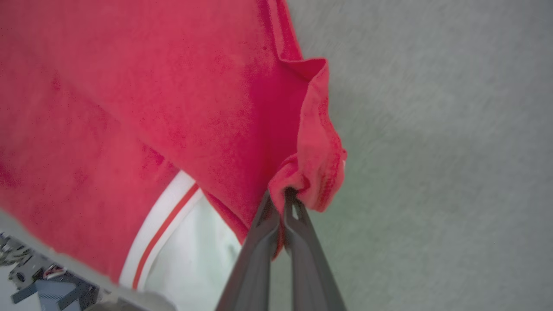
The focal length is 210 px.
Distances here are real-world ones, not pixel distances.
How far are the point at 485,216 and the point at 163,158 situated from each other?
0.749 feet

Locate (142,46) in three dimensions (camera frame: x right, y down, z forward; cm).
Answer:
(-8.3, -6.7, 13.1)

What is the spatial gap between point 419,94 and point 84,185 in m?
0.234

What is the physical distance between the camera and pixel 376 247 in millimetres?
151

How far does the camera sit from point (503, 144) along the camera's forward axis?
0.141 m

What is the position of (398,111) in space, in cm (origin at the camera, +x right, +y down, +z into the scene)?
(8.0, -2.8, 13.8)

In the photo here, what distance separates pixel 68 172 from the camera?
144 millimetres

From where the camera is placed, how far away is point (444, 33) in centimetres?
13.4

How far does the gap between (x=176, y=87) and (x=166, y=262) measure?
0.120 m

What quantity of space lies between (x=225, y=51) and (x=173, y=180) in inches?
3.51

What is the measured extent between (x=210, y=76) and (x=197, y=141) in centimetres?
4.1

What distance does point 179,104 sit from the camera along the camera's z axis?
0.439ft

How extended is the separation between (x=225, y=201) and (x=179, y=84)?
79mm

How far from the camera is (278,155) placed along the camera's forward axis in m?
0.135

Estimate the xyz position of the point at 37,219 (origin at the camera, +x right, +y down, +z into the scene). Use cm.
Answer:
(-17.6, 4.8, 14.8)

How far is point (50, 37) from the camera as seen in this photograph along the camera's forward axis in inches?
5.09

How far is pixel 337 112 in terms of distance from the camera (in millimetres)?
138

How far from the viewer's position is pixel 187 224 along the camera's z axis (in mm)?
142
